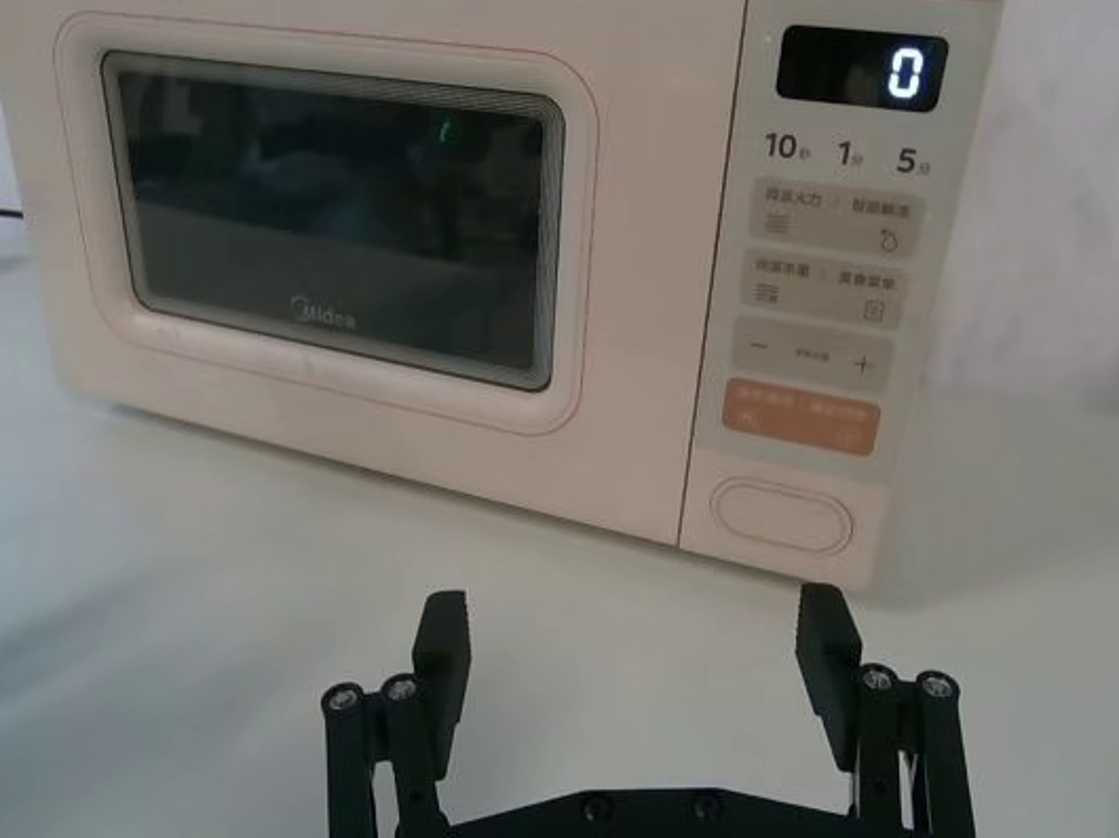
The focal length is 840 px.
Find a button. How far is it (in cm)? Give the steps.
Pixel: (780, 516)
Edges: (712, 501), (852, 530)
Size in the image = sqrt((852 - 712)**2 + (530 - 501)**2) = 143 px
Physical size ~ 5.7 cm
Distance from the camera = focal length * physical size / size in the image = 840 * 5.7 / 143 = 33.5 cm
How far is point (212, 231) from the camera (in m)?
0.39
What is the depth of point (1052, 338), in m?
0.62
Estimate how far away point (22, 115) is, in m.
0.39
